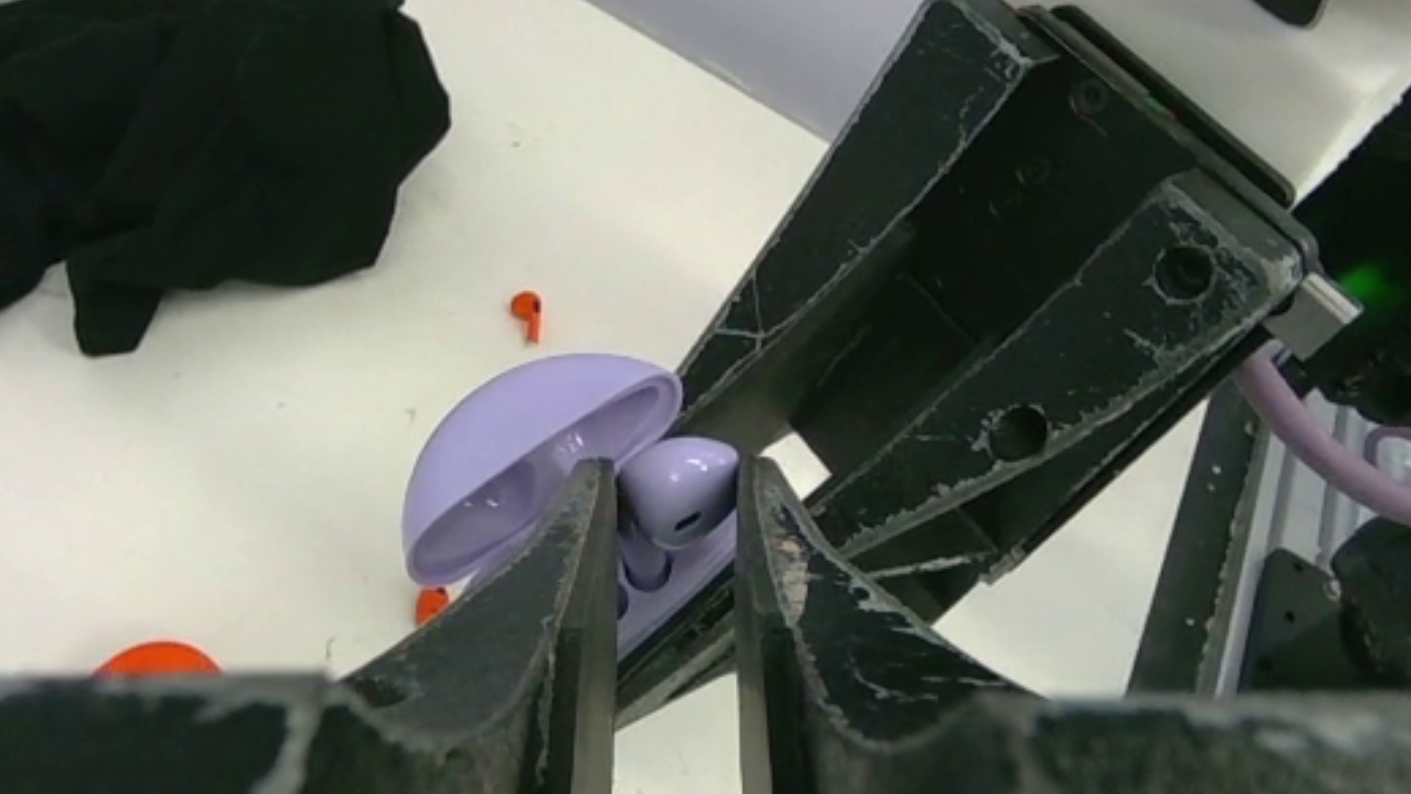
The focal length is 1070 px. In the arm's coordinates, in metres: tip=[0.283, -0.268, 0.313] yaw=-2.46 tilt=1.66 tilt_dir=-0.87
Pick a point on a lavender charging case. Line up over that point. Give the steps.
Lavender charging case: pixel (488, 479)
Spot straight below the gripper: (676, 480)
Error right in the image: about -0.026 m
Error up in the image: about -0.003 m
Image right, in the arm's axes = (cos(yaw), sin(yaw)) = (cos(-2.46), sin(-2.46)) = (-0.777, -0.630)
Image up, in the arm's axes = (-sin(yaw), cos(yaw)) = (0.630, -0.777)
Move = error right * image right + error up * image up = -0.026 * (-0.777, -0.630) + (-0.003) * (0.630, -0.777) = (0.018, 0.019) m
Target = tip + move = (0.283, -0.268) + (0.018, 0.019) = (0.301, -0.249) m
Length of the move = sqrt(0.018^2 + 0.019^2) = 0.026 m
Lined up before moving (within 0.02 m)? 0.026 >= 0.02, so no
